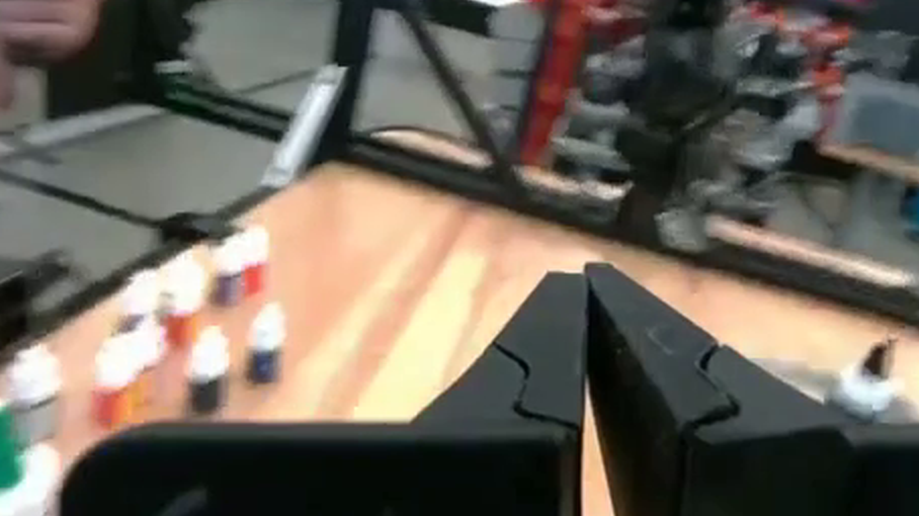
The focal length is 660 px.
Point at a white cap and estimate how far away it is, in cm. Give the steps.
Location: (207, 361)
Edges: (208, 326), (208, 379)
Apparent span = 379 - 326 = 53 px
Actual span ~ 2.8 cm
Depth = focal length * actual span / apparent span = 660 * 2.8 / 53 = 34.9 cm
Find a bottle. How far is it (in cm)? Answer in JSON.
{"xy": [33, 373], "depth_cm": 30.4}
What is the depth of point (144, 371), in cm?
34.4
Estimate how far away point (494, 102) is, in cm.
289.1
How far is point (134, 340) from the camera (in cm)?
33.7
